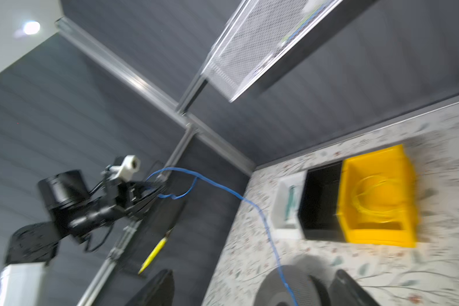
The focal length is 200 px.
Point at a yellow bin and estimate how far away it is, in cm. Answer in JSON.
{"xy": [385, 212], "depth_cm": 41.3}
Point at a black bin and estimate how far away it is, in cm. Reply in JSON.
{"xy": [319, 195], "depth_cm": 58.0}
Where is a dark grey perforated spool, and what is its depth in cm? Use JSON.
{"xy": [273, 296], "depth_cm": 46.0}
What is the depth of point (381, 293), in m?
0.36
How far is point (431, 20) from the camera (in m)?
0.37
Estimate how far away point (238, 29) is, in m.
0.46
